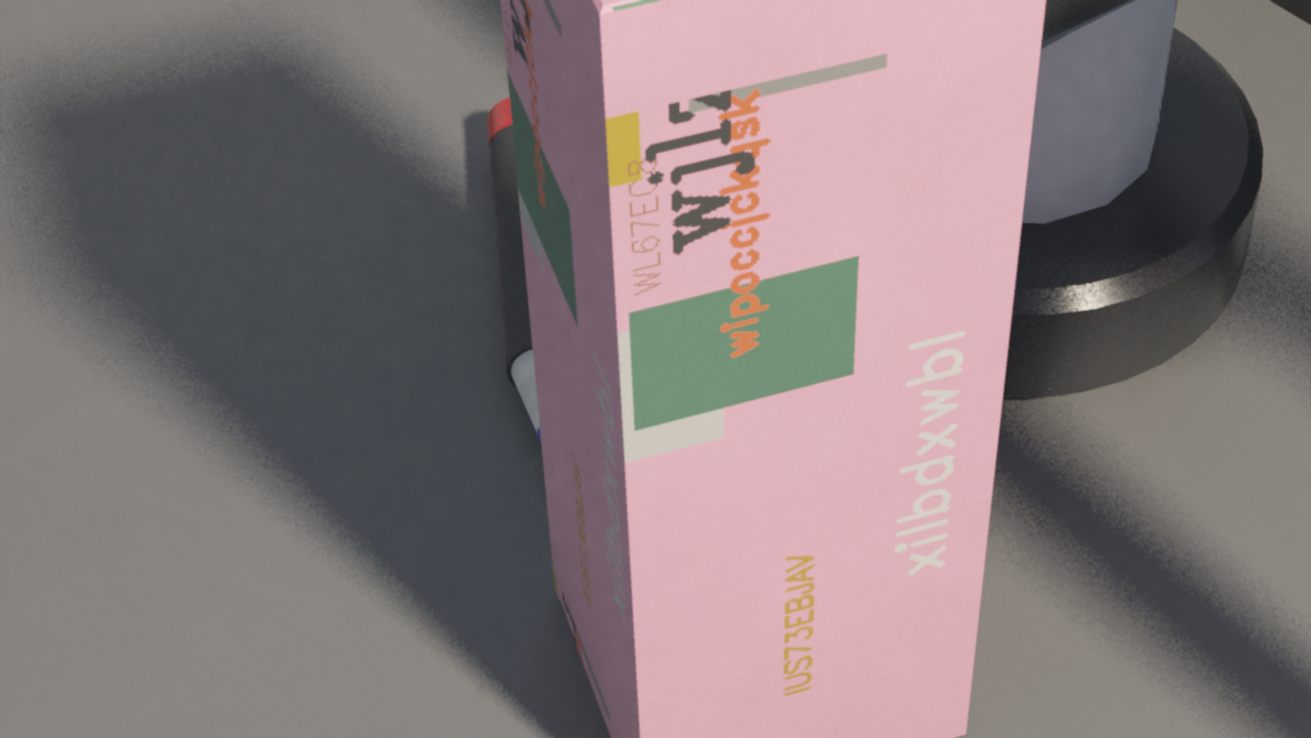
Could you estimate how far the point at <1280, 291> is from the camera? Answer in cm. 58.8 cm
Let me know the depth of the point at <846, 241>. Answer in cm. 38.8 cm
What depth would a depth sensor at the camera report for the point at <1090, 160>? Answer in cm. 54.7 cm
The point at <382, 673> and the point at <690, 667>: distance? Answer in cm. 9.0 cm
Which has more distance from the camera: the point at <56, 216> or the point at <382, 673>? the point at <56, 216>
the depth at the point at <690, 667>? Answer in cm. 45.5 cm
